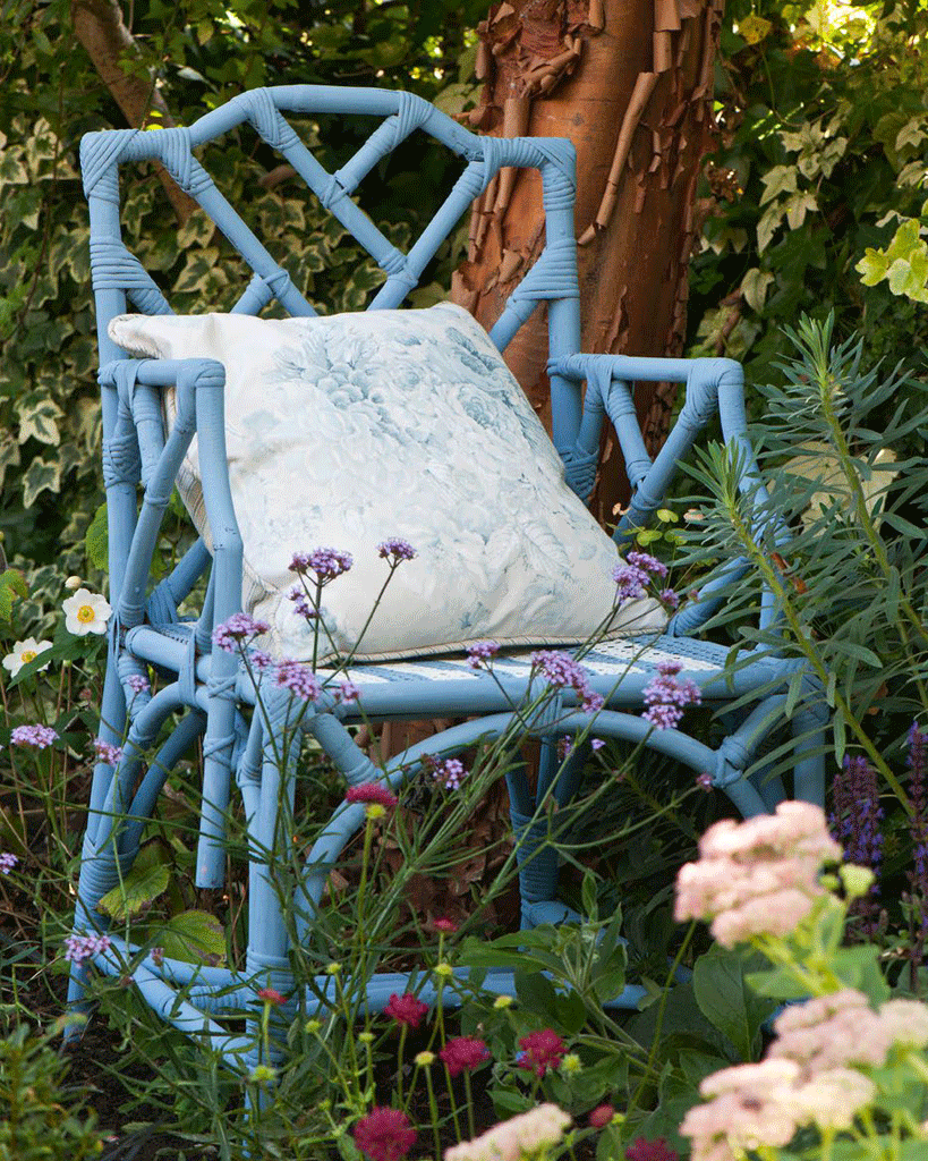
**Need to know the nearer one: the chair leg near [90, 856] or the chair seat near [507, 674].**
the chair seat

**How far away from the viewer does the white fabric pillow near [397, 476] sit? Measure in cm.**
about 204.4 centimetres

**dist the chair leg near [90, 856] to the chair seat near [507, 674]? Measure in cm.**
about 56.3 centimetres

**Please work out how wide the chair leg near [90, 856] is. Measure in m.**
about 0.038 metres

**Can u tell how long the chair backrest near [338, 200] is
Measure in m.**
about 0.541 metres

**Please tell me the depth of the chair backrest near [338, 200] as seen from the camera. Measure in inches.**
about 94.8 inches

